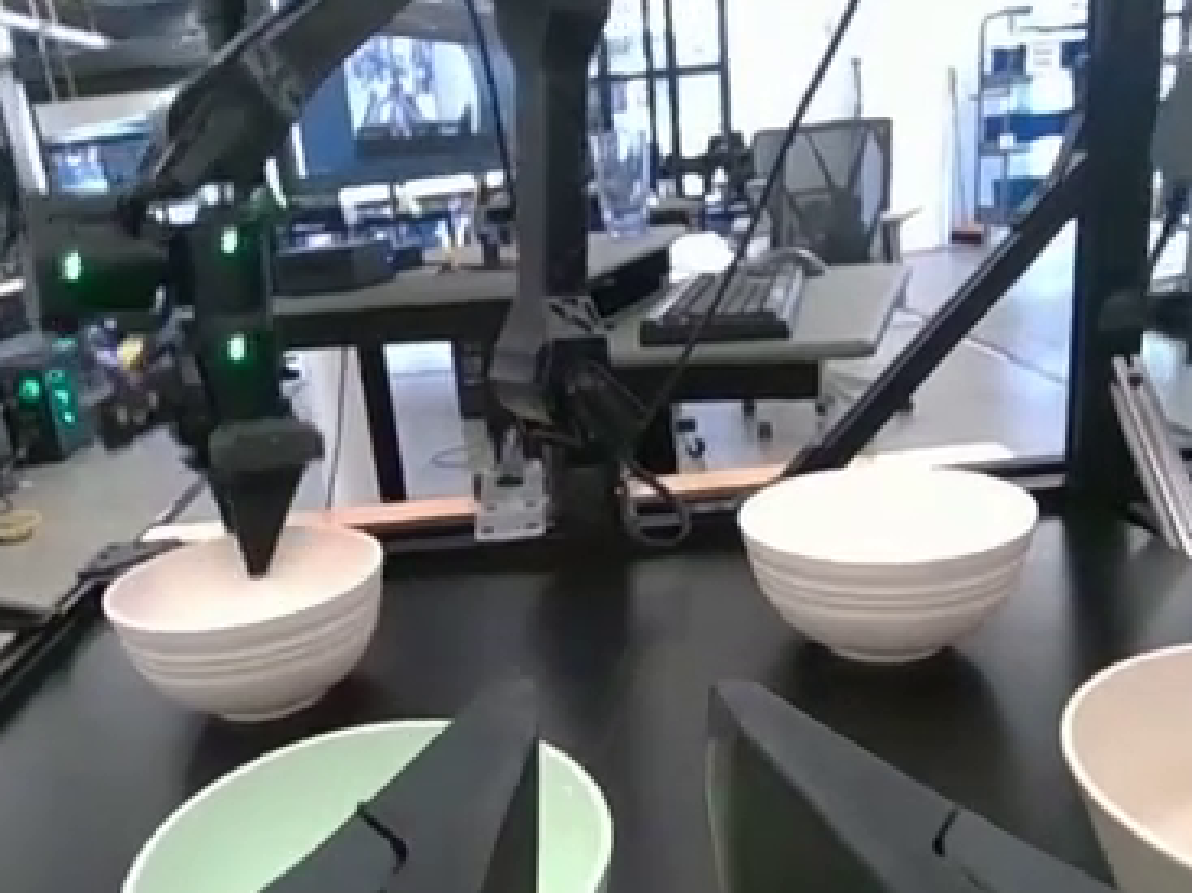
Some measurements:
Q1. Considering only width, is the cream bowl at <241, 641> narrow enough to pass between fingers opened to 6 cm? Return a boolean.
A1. false

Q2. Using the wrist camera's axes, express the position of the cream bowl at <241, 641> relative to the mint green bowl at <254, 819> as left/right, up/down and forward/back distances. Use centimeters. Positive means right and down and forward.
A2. (-4.1, -5.2, 13.6)

